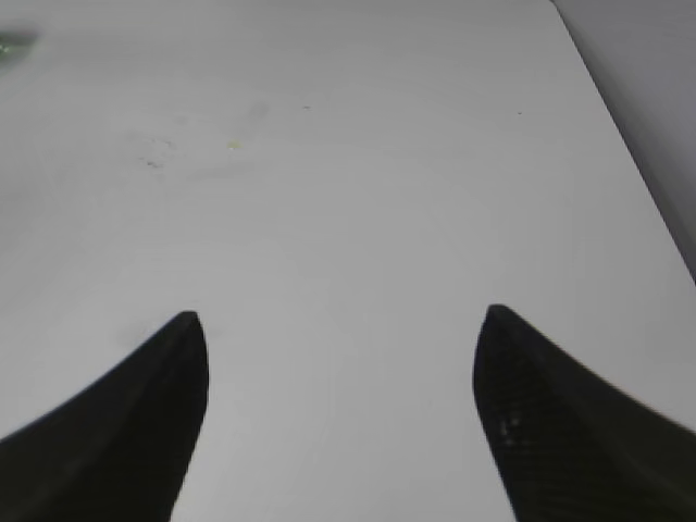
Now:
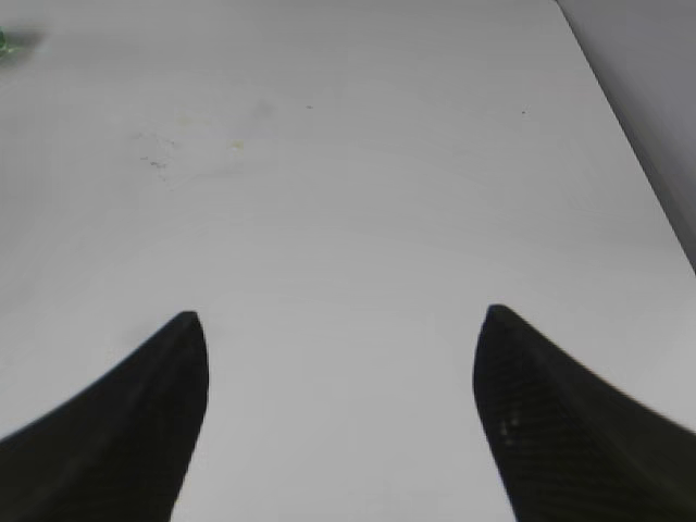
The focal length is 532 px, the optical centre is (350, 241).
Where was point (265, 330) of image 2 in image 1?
[263, 330]
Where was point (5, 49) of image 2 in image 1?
[2, 48]
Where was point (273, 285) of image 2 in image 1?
[271, 285]
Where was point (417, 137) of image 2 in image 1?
[414, 138]
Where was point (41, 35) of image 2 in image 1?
[36, 34]
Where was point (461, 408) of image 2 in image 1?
[460, 408]
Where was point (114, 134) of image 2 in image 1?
[110, 134]
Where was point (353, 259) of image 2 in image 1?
[351, 259]
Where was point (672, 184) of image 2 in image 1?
[668, 185]
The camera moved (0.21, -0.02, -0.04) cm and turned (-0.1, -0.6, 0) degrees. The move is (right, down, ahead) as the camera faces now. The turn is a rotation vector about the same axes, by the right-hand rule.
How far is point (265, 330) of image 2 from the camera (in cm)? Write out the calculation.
Same point in image 1: (263, 330)
Lens distortion: small
With the camera's turn undone = (263, 330) rotated by (0.1, 0.6, 0) degrees = (269, 329)
Parallax in x = 269 - 265 = 4 px, too small to triangulate
Depth by eye ≈ 33.1 cm
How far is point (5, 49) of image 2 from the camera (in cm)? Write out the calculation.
Same point in image 1: (2, 48)
Lens distortion: small
With the camera's turn undone = (2, 48) rotated by (0.1, 0.6, 0) degrees = (10, 48)
Parallax in x = 10 - 5 = 5 px, too small to triangulate
Depth by eye ≈ 51.2 cm
